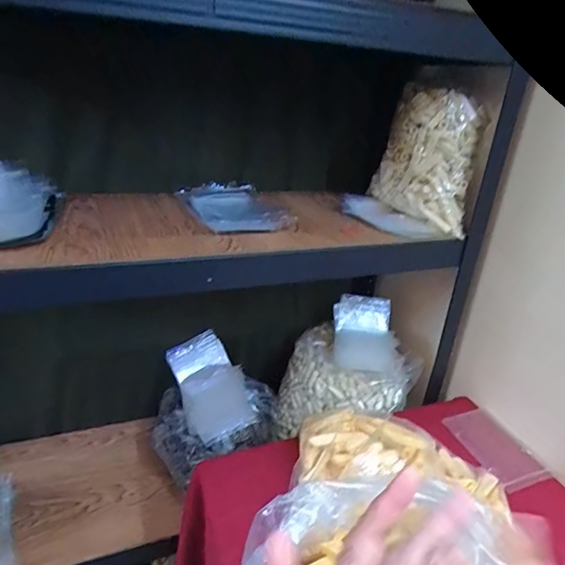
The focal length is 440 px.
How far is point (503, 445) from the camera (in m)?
0.69
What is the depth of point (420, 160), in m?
0.65
